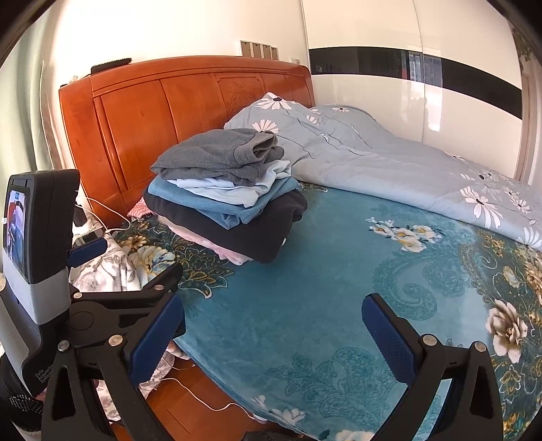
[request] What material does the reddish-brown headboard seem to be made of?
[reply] Wood
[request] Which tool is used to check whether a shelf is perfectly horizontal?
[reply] A spirit level
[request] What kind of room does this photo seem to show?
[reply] A bedroom
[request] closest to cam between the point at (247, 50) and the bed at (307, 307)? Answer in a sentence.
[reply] The bed at (307, 307) is closer to the camera.
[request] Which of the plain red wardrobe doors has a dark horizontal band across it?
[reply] The wardrobe doors with the dark band are white or cream, not red.
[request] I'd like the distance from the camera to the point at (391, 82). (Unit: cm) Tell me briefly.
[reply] Estimated at 129 cm.
